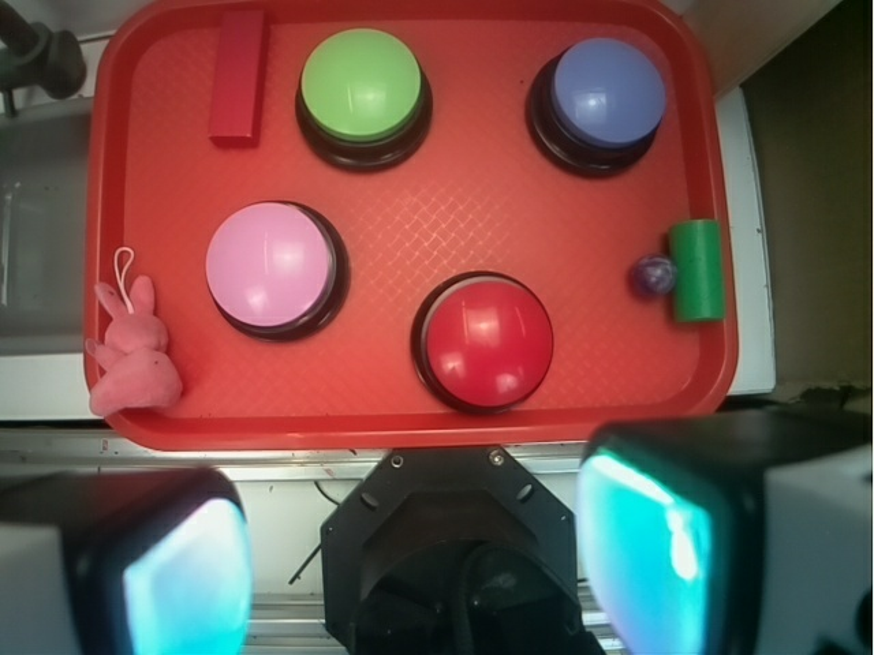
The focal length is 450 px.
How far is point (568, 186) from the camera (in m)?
0.295
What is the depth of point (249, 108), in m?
0.281
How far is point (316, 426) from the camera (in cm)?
27.4
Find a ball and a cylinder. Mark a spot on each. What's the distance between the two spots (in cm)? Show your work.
Ball: at (654, 277), depth: about 26.9 cm
Cylinder: at (698, 270), depth: about 26.6 cm
Gap in the image plane: about 2.7 cm
Depth gap = 26.9 - 26.6 = 0.3 cm
Straight-line distance = sqrt(gap in the image plane^2 + depth gap^2) = sqrt(2.7^2 + 0.3^2) = 2.7 cm
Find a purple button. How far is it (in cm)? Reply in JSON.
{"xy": [605, 85], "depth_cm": 26.4}
